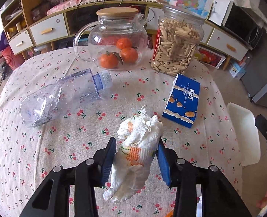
The camera sees the blue biscuit box at (184, 102) at a depth of 187 millimetres.
The depth of the crumpled white tissue at (138, 147) is 98 millimetres.
The spot at (188, 110) appears at a camera distance of 180 millimetres.
Subtracting the depth of the spot at (178, 84) from that of the spot at (207, 43) gives 437 millimetres.
